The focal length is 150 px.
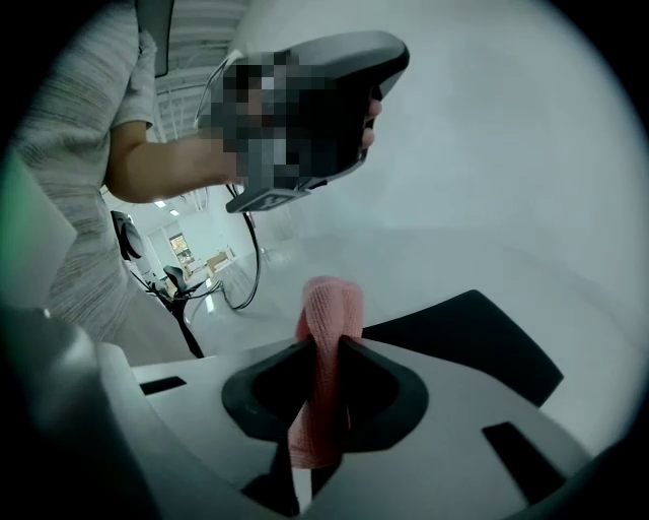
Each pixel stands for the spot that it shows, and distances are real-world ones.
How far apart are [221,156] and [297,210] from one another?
2.372ft

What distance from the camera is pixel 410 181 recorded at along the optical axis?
36.3 centimetres

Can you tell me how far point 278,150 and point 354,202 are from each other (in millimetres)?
471

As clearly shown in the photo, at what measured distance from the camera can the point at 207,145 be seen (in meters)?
0.10

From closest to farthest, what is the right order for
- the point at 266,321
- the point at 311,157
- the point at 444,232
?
1. the point at 311,157
2. the point at 266,321
3. the point at 444,232

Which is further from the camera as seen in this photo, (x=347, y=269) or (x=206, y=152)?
(x=347, y=269)

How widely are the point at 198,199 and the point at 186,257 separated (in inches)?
85.77

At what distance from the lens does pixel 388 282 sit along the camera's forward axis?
10.27 inches

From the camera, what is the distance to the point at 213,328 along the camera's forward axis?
0.27 metres

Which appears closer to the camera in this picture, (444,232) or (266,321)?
(266,321)

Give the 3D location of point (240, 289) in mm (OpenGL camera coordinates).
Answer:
(-242, -90, -401)

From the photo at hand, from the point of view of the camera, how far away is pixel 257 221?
134.5 centimetres

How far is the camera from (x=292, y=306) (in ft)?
0.92

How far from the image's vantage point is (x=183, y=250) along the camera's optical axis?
4405 millimetres

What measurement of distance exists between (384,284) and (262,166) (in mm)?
250

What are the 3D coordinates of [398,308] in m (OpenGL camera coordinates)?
(0.103, -0.071, -0.201)

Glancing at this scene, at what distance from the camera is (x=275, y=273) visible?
0.44 meters

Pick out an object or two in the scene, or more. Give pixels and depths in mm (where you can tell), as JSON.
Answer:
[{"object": "book", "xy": [474, 342]}, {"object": "black cable", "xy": [258, 271]}, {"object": "folded cloth", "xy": [330, 323], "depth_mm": 98}]
